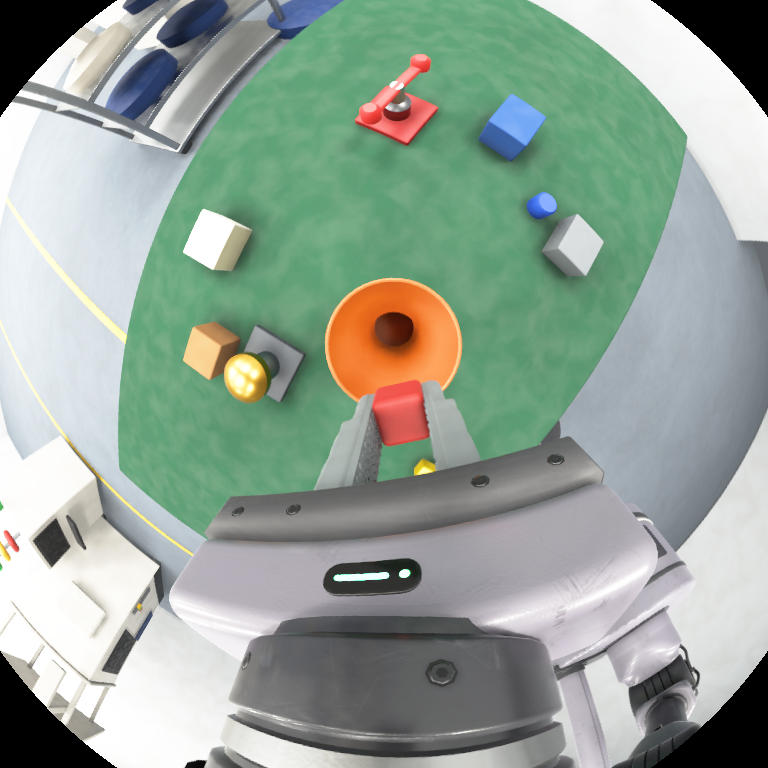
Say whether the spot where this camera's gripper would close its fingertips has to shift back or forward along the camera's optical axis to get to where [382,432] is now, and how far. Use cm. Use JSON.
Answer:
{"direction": "back", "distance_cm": 2.4}

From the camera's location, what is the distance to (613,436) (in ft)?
4.138

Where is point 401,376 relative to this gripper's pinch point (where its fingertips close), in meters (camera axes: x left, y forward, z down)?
(-0.006, 0.109, -0.021)

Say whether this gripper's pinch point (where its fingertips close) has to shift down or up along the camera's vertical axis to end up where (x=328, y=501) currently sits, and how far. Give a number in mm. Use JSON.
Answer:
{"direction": "down", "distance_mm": 19}

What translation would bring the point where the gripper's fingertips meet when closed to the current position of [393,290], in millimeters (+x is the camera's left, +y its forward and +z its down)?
(3, 62, -98)

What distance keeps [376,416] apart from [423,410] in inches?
1.05

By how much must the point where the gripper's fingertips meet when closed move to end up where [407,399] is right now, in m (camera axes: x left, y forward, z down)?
(-0.001, -0.031, -0.005)

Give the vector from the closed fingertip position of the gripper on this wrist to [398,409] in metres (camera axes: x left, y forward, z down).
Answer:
(0.004, -0.029, 0.001)

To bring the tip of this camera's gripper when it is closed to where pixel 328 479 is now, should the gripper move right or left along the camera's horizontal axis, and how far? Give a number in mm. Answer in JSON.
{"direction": "left", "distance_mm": 33}

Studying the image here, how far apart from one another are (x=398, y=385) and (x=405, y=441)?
0.035m

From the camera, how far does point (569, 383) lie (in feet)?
1.310

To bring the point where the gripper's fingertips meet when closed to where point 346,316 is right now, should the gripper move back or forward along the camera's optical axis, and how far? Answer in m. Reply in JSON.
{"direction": "forward", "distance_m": 0.068}

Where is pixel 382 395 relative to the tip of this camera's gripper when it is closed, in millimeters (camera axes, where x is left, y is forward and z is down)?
(13, -20, -7)

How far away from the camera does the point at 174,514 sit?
553 mm

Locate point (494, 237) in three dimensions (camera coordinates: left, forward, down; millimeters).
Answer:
(-155, 338, -205)

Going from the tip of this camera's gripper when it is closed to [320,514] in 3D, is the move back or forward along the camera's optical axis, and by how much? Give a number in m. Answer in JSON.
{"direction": "back", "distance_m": 0.118}

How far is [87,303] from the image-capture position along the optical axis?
1109mm

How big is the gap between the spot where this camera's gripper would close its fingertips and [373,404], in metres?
0.032

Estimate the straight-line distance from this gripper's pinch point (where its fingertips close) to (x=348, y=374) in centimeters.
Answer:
9.8

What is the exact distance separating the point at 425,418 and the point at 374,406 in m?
0.030
